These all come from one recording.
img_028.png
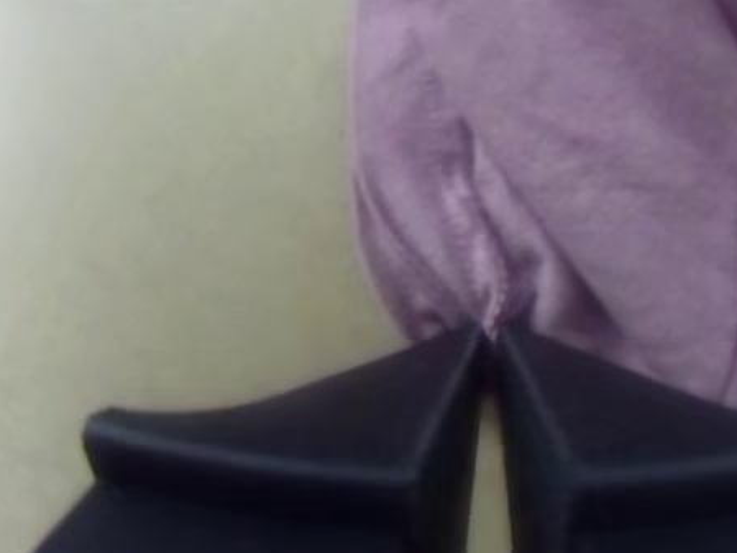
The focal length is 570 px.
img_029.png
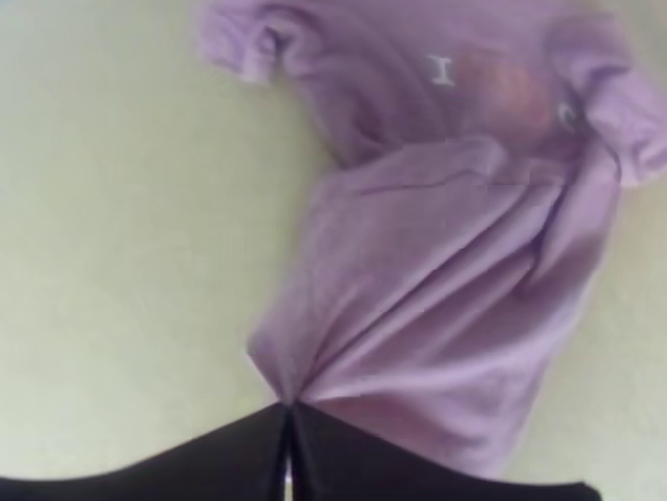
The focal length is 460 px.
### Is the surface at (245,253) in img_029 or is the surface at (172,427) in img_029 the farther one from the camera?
Probably the surface at (245,253) in img_029.

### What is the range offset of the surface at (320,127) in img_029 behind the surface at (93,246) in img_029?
It's 3.8 centimeters deeper.

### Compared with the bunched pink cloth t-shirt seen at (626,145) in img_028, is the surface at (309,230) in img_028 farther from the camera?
yes

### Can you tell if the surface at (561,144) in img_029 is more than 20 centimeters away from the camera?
yes

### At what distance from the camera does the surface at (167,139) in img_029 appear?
26.8 centimeters from the camera.

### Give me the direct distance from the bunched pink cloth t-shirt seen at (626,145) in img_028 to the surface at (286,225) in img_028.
Close to 7.6 centimeters.

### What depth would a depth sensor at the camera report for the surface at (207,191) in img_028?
Estimated at 13.3 centimeters.

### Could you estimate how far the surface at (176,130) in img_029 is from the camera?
Approximately 27.1 centimeters.

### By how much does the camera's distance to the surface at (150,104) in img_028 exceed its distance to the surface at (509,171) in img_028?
2.8 centimeters farther.

